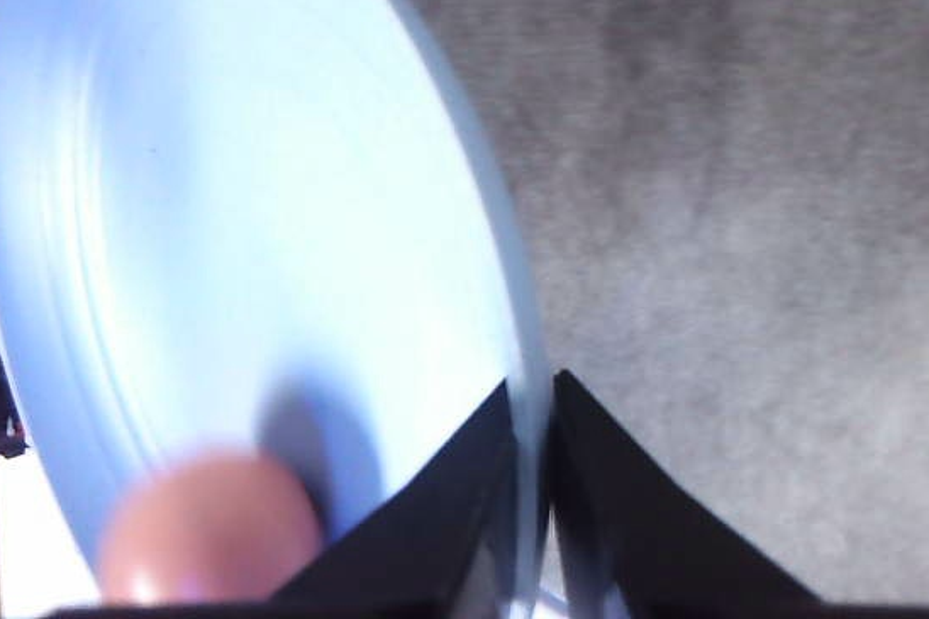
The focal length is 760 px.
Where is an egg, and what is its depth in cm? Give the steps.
Location: (222, 526)
Edges: (105, 531), (317, 522)
Apparent size = √((317 - 105)² + (531 - 522)²) = 212 px
Physical size ≈ 4.7 cm
Distance from the camera = focal length × physical size / apparent size = 760 × 4.7 / 212 = 16.8 cm
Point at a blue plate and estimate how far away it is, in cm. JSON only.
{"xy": [253, 241], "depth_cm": 17.8}
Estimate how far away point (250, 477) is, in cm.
17.3
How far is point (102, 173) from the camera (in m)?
0.21
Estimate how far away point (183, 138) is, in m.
0.18
